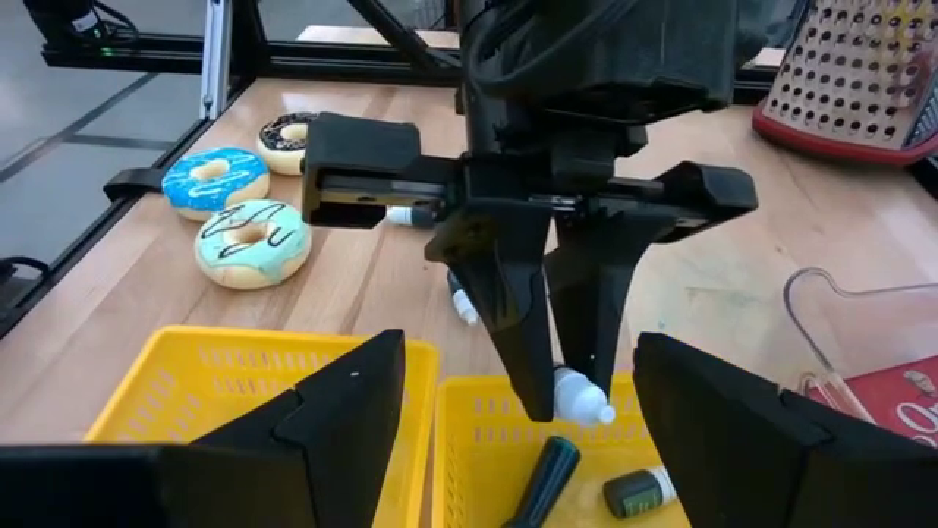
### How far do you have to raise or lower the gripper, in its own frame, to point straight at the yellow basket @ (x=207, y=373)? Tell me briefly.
Around 9.3 centimetres down, I think.

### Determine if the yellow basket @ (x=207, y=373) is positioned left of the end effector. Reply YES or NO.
YES.

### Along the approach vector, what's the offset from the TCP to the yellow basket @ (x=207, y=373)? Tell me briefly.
13.2 centimetres in the pointing direction.

